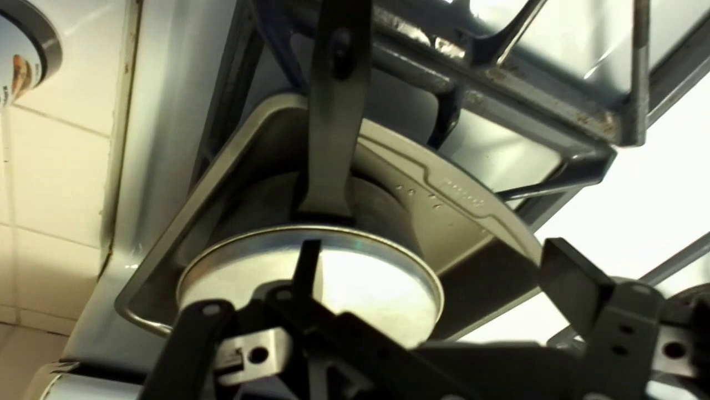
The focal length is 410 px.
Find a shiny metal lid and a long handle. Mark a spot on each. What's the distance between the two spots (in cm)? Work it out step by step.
Shiny metal lid: at (382, 283), depth ≈ 21.6 cm
Long handle: at (336, 127), depth ≈ 16.4 cm
Offset across the image ≈ 7.6 cm
Depth offset = 21.6 - 16.4 = 5.2 cm
Distance = sqrt(offset across the image^2 + depth offset^2) = sqrt(7.6^2 + 5.2^2) = 9.2 cm
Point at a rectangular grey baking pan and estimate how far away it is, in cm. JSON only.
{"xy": [466, 189], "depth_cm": 20.7}
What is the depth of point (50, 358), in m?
0.38
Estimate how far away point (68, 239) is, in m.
0.32
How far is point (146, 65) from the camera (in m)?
0.24
